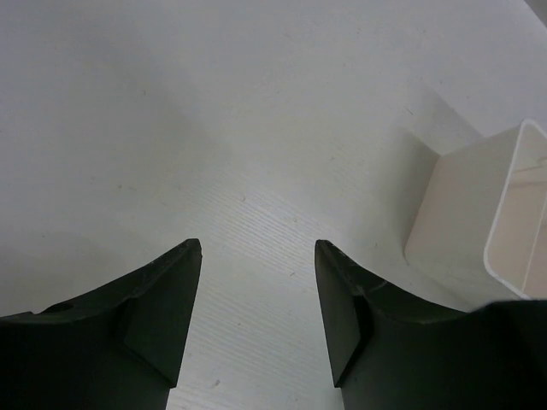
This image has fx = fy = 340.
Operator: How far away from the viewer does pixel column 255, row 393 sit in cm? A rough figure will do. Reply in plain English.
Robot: The distance between the lens and pixel column 255, row 393 is 26 cm.
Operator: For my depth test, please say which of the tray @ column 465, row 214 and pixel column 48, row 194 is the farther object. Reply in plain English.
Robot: Measured from the camera, the farther of the tray @ column 465, row 214 and pixel column 48, row 194 is the tray @ column 465, row 214.
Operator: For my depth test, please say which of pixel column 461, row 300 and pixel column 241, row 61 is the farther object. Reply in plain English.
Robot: Of pixel column 461, row 300 and pixel column 241, row 61, the more distant from the viewpoint is pixel column 461, row 300.
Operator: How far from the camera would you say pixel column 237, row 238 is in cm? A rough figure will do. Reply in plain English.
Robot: The z-distance from the camera to pixel column 237, row 238 is 26 cm.
